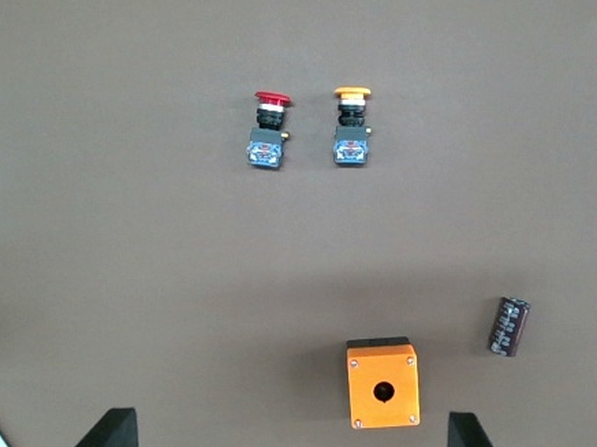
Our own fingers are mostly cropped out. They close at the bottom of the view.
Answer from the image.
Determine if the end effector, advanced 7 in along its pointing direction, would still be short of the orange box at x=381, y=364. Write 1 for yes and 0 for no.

1

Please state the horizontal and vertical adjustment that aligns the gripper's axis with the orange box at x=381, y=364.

6.5 cm right and 12.1 cm down

